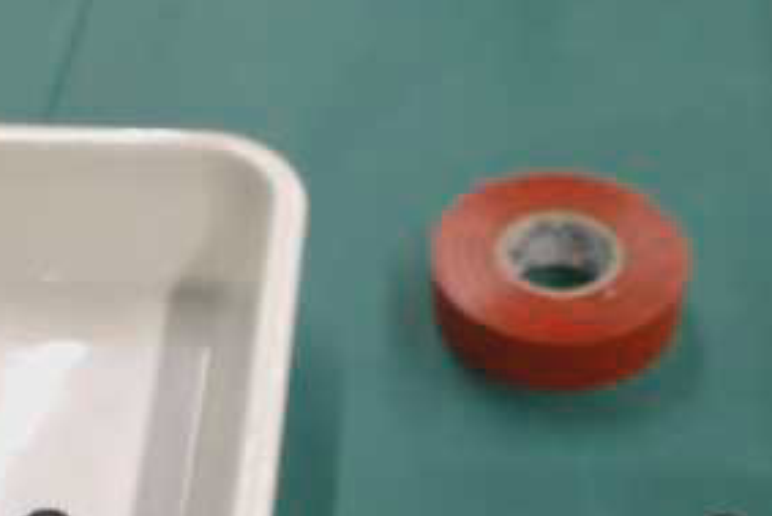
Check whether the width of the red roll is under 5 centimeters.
nope
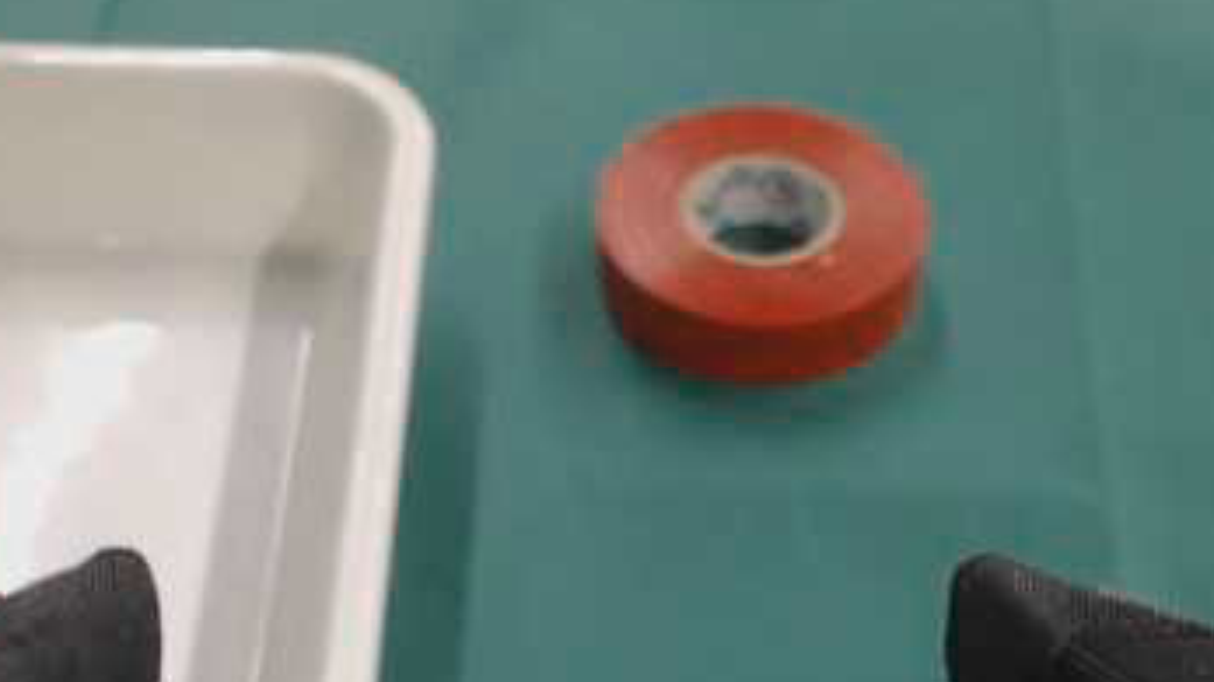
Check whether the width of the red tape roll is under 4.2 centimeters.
nope
